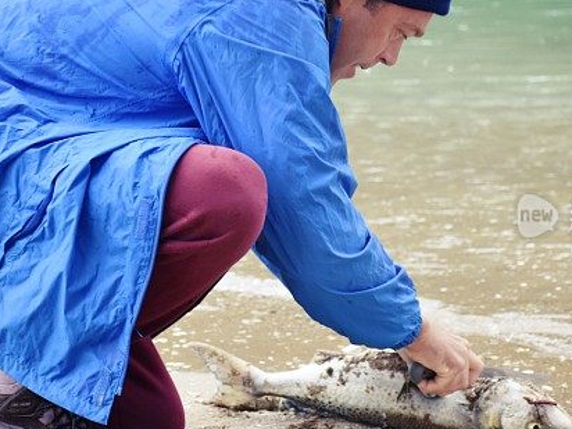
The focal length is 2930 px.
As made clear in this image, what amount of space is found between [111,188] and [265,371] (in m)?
2.73

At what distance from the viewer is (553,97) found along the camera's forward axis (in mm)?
16212

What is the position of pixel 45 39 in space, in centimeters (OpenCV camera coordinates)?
(-51, -37, 618)

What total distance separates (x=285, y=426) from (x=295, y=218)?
174 centimetres

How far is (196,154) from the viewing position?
19.3 ft

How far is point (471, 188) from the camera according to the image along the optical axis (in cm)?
1245

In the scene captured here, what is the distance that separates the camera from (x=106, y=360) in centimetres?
578

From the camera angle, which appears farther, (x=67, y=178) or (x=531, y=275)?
(x=531, y=275)

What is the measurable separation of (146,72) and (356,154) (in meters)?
7.85

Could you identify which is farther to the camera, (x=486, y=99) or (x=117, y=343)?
(x=486, y=99)

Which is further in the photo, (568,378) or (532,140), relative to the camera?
(532,140)

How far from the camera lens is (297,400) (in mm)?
7809

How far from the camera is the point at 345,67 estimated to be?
6.70 meters

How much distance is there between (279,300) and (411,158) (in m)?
3.83

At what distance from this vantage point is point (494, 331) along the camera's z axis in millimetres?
9191

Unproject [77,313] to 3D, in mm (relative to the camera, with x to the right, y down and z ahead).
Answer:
(-414, 195, 5798)

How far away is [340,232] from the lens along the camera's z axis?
6.05 meters

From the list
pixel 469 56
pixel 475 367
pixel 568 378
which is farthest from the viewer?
pixel 469 56

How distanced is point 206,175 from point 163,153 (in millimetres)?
106

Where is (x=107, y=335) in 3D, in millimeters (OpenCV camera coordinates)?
(-353, 239, 5791)

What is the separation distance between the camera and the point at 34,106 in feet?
20.1

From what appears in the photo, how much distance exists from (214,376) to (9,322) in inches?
93.7

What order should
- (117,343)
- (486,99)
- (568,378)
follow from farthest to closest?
(486,99) → (568,378) → (117,343)
